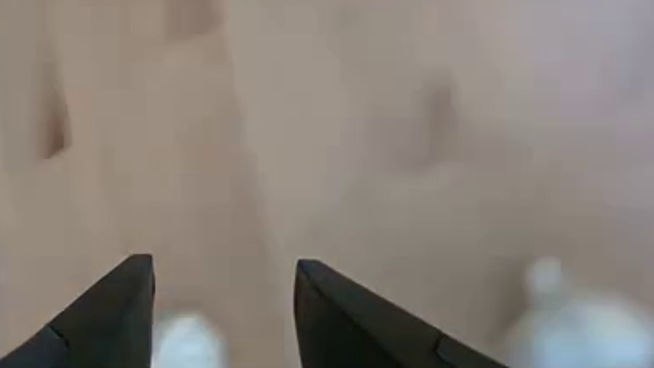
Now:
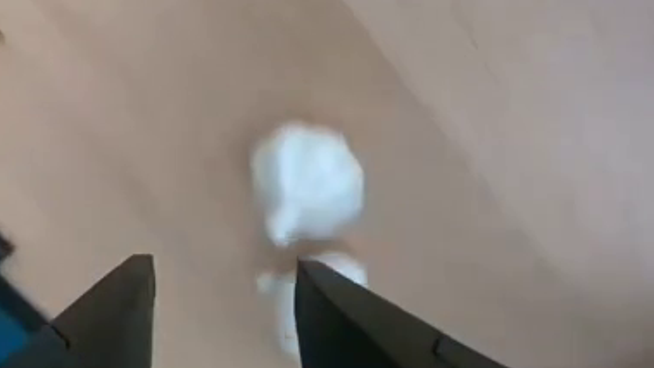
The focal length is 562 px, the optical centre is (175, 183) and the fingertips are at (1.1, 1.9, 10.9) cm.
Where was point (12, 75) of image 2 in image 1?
[59, 175]
